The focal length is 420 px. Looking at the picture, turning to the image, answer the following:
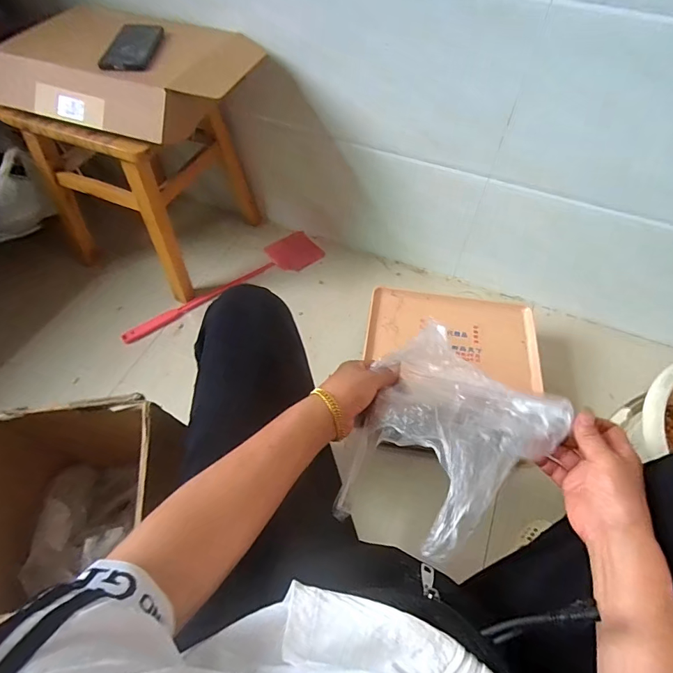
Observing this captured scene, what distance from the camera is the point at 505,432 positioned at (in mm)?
429

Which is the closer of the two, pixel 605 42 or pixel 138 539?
pixel 138 539

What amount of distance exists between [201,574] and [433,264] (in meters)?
0.91

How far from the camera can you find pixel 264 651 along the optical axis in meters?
0.31

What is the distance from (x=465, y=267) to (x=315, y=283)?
1.231 feet

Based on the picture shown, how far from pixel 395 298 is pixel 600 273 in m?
0.47

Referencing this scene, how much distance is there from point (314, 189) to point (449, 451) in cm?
97.5

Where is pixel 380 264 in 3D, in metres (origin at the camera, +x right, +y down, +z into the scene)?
(0.116, -0.189, 1.112)

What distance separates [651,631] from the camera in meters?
0.31

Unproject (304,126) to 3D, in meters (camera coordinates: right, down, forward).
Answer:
(-0.083, -0.549, 1.109)

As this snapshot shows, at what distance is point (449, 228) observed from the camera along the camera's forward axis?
98.3 centimetres

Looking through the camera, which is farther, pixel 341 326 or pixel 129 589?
pixel 341 326

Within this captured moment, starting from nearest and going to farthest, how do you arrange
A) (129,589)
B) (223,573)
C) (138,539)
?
(129,589) < (138,539) < (223,573)

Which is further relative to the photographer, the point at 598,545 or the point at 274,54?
the point at 274,54

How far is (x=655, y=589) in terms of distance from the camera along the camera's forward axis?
0.33m

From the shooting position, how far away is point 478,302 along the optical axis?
90.0 cm

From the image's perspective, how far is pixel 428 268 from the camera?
3.623ft

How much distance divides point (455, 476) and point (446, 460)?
1.7cm

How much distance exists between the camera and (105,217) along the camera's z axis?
104.2 centimetres

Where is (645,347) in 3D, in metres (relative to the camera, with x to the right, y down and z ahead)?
(0.710, 0.025, 0.976)

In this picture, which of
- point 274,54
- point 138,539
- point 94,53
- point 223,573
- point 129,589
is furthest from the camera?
point 274,54

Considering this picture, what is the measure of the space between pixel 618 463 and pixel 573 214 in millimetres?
661

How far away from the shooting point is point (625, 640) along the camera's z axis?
1.034ft
